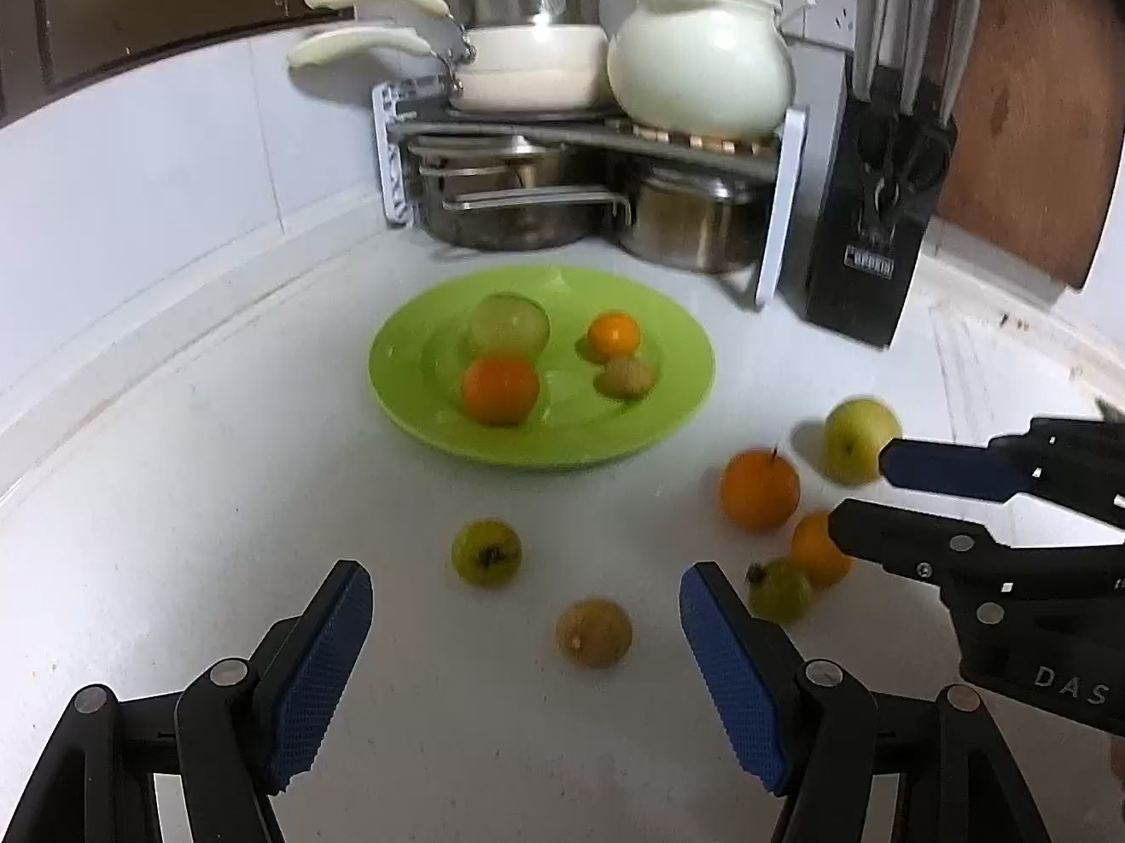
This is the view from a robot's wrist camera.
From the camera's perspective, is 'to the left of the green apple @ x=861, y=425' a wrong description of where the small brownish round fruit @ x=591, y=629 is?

no

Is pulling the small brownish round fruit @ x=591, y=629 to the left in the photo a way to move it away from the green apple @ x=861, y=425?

yes

